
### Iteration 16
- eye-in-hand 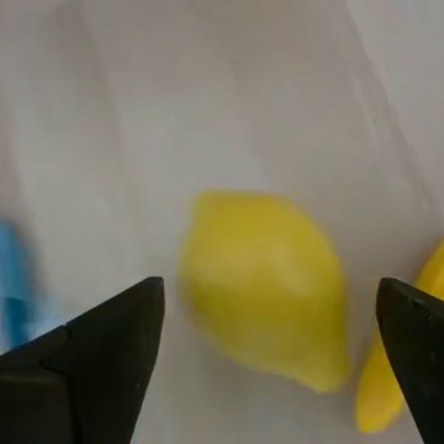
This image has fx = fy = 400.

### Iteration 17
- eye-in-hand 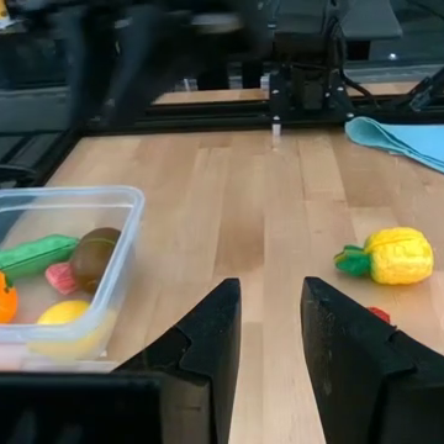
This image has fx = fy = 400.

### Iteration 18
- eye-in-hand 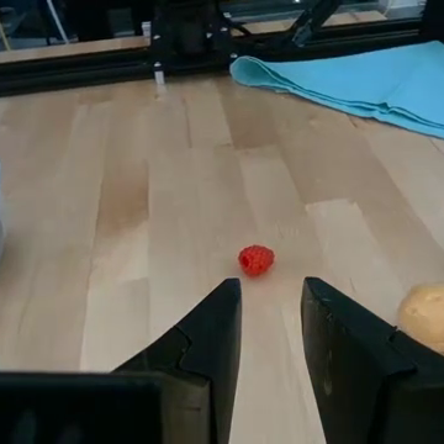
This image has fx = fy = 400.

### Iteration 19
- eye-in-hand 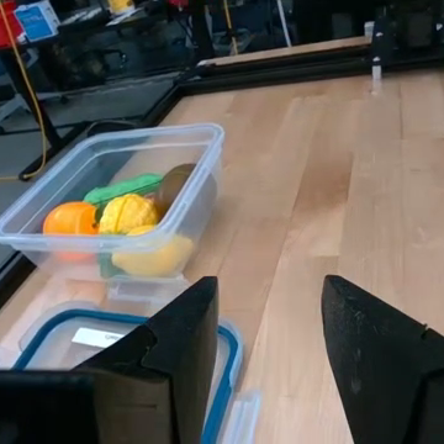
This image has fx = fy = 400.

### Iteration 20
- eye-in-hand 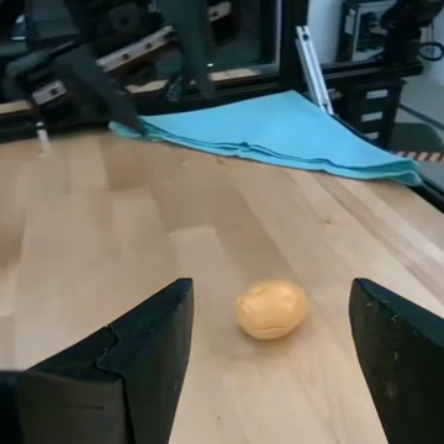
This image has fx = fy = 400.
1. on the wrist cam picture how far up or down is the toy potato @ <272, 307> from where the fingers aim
Down by 99 mm
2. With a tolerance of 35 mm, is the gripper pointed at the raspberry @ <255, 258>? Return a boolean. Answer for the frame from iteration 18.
False
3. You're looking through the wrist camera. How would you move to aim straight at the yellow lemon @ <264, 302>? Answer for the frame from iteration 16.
Left by 2 mm and down by 8 mm
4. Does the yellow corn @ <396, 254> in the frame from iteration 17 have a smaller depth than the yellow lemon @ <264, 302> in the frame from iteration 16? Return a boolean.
False
